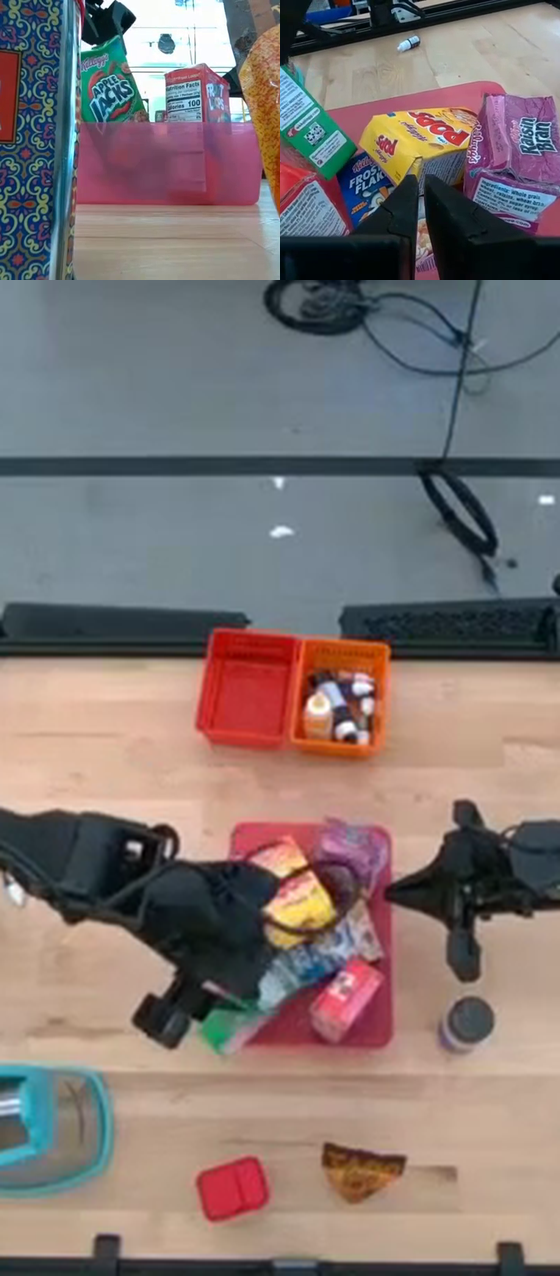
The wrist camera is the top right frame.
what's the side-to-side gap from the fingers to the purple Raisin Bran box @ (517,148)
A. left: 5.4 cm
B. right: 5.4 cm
B. right: 5.4 cm
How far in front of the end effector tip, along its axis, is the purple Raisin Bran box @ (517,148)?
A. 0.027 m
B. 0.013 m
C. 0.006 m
A. 0.027 m
